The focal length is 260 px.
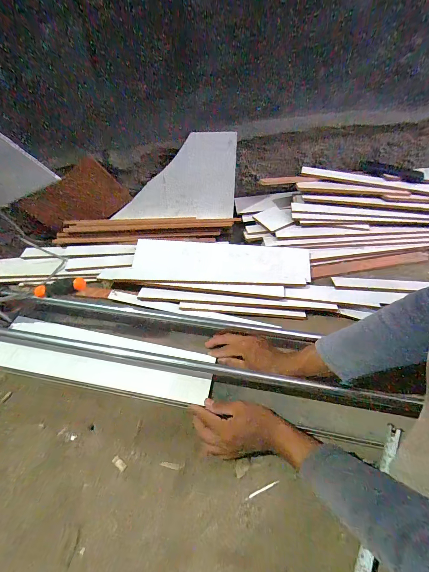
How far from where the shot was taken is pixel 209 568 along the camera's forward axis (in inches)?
14.55

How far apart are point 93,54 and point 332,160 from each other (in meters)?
0.720

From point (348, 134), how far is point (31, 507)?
1.132 metres

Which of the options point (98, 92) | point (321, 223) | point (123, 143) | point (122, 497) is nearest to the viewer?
point (122, 497)

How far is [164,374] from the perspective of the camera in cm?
51.9

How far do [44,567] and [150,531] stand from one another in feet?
0.516

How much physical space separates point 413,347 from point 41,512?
2.063ft

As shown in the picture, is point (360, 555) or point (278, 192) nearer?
point (360, 555)

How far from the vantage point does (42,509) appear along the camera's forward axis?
42.4 centimetres

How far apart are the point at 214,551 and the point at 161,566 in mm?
78

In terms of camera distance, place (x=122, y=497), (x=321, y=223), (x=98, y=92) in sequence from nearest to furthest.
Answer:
(x=122, y=497), (x=98, y=92), (x=321, y=223)

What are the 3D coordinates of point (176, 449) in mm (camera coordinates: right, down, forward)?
(-69, 296, 466)

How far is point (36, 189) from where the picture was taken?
737mm

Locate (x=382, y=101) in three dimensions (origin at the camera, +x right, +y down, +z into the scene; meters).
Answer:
(0.443, -0.487, 0.679)

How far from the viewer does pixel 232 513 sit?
0.408 m

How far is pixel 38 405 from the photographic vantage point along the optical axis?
1.748 feet

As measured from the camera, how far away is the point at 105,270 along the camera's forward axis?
0.759 meters

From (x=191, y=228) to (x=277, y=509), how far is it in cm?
67.5

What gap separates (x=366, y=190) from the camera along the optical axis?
0.774 meters

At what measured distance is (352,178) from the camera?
80.0 cm

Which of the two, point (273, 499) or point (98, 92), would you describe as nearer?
point (273, 499)

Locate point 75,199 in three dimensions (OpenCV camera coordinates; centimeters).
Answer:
(-42.9, -26.7, 79.4)

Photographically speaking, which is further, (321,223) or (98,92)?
(321,223)
